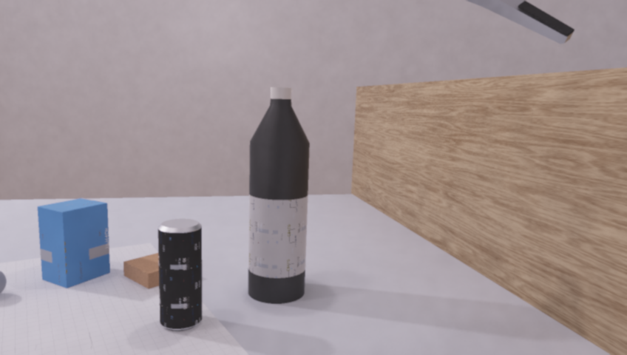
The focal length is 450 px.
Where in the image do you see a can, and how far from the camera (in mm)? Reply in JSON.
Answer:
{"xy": [180, 274], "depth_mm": 551}

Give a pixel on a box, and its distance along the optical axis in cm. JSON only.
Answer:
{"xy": [74, 241], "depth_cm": 68.0}

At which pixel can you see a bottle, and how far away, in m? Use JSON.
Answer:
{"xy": [278, 204], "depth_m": 0.633}

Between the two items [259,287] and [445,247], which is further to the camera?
[445,247]

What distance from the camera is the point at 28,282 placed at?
69.7cm

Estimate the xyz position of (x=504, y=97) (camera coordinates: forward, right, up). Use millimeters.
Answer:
(740, 314, 131)

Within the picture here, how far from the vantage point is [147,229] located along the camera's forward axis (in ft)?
3.284

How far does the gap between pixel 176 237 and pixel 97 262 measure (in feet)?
0.855

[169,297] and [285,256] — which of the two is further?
[285,256]

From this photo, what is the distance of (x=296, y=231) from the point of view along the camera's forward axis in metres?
0.651

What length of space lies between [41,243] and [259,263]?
0.344m

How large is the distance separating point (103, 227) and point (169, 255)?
0.240 meters

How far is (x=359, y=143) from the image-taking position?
1.404 metres

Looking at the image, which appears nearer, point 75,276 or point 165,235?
point 165,235

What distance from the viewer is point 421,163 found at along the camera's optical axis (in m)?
1.019

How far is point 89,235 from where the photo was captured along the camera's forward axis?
2.302 feet

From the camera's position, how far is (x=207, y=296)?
67.5cm

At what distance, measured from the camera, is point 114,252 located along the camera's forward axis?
84.2 cm

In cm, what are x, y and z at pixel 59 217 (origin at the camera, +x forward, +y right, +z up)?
(66.4, -37.4, -5.9)

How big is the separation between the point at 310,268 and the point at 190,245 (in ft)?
0.994
